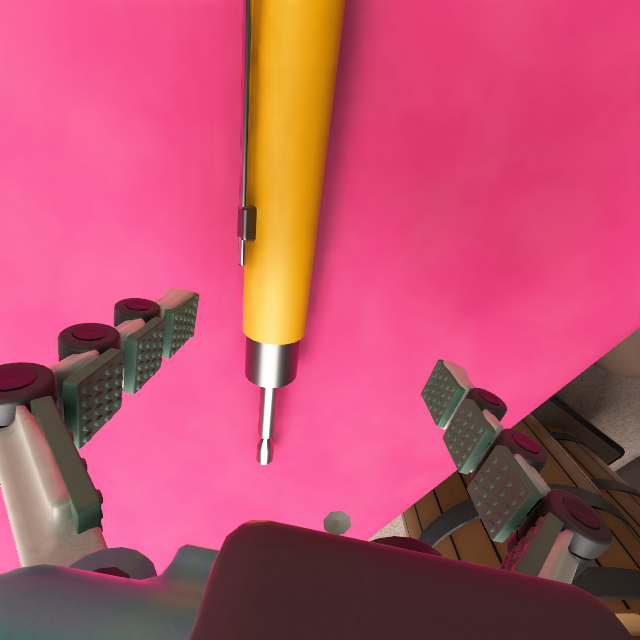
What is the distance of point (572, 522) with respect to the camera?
0.078 metres

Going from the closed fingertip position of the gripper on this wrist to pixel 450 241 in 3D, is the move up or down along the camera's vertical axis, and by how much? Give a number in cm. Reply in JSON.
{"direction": "up", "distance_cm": 5.6}

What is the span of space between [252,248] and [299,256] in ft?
0.074

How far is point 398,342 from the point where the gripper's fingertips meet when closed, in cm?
6.9

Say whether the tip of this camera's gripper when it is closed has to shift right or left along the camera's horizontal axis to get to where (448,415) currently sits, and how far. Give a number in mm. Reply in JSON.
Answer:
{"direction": "right", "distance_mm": 57}

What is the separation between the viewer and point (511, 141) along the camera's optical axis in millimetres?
150

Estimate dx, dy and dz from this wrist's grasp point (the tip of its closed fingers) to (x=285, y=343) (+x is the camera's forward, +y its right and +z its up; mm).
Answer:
(17, -17, 0)

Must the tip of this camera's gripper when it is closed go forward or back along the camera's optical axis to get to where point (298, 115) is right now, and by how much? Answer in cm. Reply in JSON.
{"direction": "back", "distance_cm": 2.8}

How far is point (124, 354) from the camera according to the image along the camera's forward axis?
0.100m

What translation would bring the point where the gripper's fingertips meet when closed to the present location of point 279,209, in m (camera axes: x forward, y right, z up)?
(-0.014, -0.016, 0.062)

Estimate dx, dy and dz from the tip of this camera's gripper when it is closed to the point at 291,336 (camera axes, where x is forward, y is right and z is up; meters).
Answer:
(0.017, -0.014, 0.004)

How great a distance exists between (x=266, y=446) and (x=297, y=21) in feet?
0.726

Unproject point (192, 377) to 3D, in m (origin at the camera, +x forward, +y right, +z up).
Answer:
(0.209, -0.086, -0.039)

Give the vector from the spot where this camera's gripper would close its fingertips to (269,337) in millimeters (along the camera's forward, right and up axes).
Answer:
(13, -25, 4)

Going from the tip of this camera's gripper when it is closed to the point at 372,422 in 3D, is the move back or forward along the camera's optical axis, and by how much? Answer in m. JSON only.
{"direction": "forward", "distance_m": 0.072}

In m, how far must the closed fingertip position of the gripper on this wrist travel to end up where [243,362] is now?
0.075

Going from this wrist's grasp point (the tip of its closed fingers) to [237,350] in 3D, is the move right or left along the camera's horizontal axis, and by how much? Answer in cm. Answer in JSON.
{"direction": "left", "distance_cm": 5.2}

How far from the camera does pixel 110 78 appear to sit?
14.4 centimetres

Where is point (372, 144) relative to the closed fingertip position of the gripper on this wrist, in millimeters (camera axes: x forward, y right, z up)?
(3, 27, 99)

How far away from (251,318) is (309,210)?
0.203 ft
